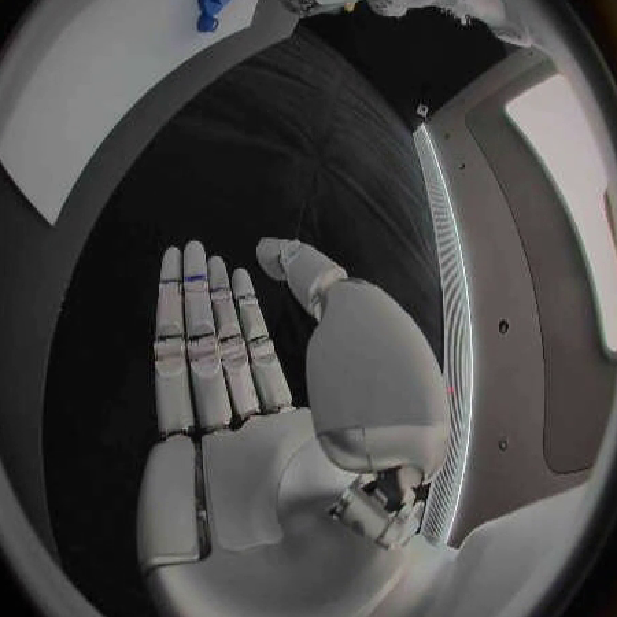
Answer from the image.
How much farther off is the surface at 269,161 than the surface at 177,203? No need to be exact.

21 centimeters

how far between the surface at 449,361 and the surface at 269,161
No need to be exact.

157 centimeters

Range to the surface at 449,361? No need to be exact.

118 centimeters

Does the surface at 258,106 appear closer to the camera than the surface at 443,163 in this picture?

Yes

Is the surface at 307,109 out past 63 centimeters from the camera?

Yes

